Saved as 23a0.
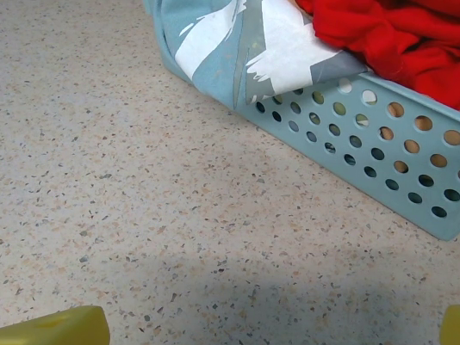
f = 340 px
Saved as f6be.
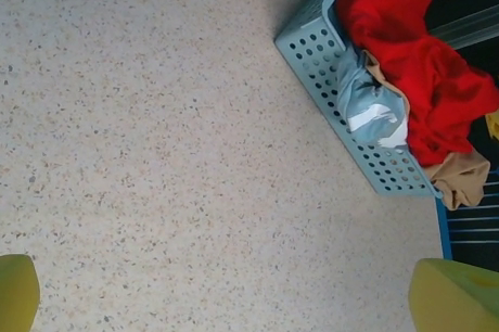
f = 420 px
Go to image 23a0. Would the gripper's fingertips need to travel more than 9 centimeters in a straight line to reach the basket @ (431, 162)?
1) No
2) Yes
2
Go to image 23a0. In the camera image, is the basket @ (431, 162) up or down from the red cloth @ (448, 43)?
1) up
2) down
2
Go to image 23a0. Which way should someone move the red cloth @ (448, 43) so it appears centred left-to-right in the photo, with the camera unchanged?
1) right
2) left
2
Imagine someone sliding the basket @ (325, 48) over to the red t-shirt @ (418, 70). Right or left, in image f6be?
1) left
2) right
2
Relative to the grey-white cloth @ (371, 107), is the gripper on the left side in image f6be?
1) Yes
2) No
1
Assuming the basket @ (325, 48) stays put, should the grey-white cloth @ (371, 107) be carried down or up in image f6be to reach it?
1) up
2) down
1
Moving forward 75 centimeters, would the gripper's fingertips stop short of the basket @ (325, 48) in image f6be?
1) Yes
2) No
2
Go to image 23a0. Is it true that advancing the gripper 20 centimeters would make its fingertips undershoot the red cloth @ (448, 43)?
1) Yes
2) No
2
